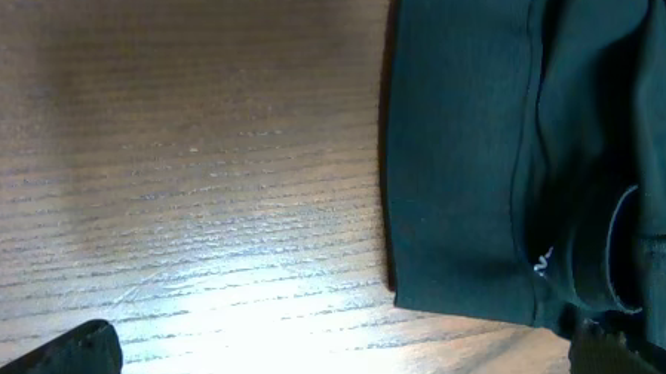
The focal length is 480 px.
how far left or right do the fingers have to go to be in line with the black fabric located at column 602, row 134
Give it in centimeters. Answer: Right 11.1 centimeters.
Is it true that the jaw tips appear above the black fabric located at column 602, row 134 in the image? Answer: No.
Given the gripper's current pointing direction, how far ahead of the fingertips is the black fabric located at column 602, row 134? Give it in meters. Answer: Roughly 0.123 meters.
